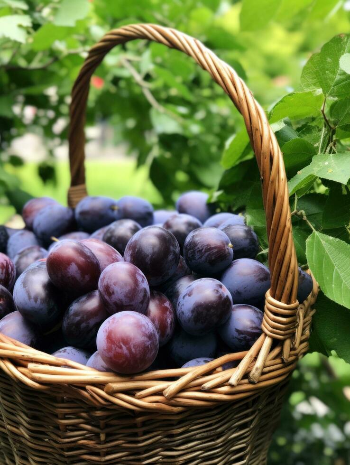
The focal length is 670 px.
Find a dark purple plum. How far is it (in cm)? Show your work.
Pixel: (38, 297)
Endpoints: (28, 266), (49, 330)
Span in the image = sqrt((49 - 28)^2 + (330 - 266)^2) = 67 px
Physical span ≈ 5.4 cm
Depth = focal length * physical span / span in the image = 670 * 5.4 / 67 = 54.0 cm
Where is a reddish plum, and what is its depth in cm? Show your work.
Pixel: (128, 342)
Endpoints: (110, 316), (145, 369)
Span in the image = sqrt((145 - 110)^2 + (369 - 316)^2) = 64 px
Physical span ≈ 4.6 cm
Depth = focal length * physical span / span in the image = 670 * 4.6 / 64 = 48.2 cm
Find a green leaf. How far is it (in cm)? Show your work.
Pixel: (297, 106)
Endpoints: (270, 114), (323, 98)
Span in the image = sqrt((323 - 270)^2 + (114 - 98)^2) = 55 px
Physical span ≈ 4.7 cm
Depth = focal length * physical span / span in the image = 670 * 4.7 / 55 = 57.3 cm
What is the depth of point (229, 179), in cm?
71.2
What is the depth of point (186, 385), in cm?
48.2
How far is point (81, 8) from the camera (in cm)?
70.8
